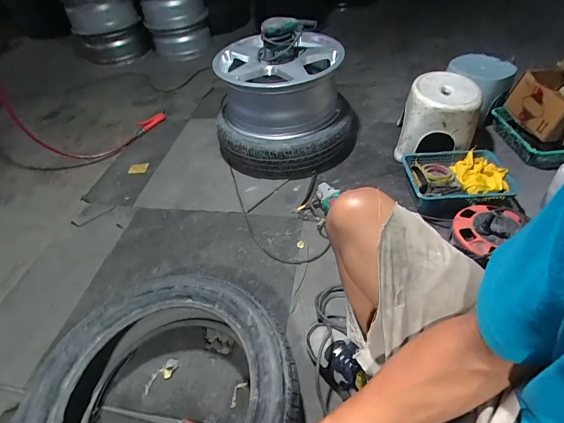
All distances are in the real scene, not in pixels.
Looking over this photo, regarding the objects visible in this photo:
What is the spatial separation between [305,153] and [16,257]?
3.443 feet

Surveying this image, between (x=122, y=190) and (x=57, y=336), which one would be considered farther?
(x=122, y=190)

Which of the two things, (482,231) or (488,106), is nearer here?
(482,231)

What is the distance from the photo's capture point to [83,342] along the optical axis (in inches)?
26.04

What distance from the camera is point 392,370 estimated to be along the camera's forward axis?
38.3 centimetres

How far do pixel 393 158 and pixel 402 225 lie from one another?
885 mm

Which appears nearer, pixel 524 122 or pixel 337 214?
pixel 337 214

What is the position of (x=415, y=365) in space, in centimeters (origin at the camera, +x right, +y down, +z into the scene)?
(15.6, 18.0, 37.0)

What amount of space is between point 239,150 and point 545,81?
1.104 metres

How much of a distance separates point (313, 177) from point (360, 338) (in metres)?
0.738

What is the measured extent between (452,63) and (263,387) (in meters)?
1.227

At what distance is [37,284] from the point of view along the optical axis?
92.3 centimetres

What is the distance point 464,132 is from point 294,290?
0.765 m

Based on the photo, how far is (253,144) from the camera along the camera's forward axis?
116.7 centimetres

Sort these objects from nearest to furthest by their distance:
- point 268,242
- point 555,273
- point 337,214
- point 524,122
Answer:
point 555,273 → point 337,214 → point 268,242 → point 524,122

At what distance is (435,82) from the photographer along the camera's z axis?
42.27 inches

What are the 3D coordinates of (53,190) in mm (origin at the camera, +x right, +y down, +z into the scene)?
(-920, -85, 1276)

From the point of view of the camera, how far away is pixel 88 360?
66.3 centimetres

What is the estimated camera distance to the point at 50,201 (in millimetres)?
1230

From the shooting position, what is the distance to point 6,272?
3.421 feet

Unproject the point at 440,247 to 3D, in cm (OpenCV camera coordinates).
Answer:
(21.0, 4.7, 42.0)

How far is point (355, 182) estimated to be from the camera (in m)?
1.168

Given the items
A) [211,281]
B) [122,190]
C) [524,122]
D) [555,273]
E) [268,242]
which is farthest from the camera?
[122,190]
